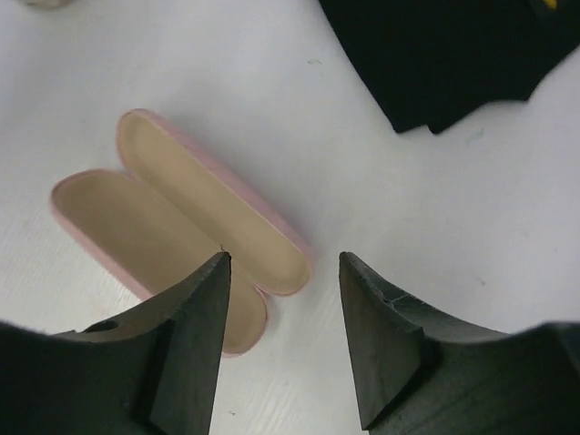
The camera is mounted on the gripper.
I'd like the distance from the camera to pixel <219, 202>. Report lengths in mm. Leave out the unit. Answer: 256
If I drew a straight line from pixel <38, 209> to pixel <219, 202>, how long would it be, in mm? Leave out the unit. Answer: 133
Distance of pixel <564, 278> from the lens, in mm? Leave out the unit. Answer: 265
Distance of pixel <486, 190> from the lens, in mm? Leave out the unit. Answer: 267
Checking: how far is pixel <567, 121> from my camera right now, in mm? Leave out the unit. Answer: 272
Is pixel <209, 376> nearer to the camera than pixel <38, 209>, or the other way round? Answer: pixel <209, 376>
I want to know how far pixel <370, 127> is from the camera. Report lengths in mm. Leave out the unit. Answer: 267
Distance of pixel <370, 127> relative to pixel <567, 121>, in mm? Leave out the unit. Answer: 154
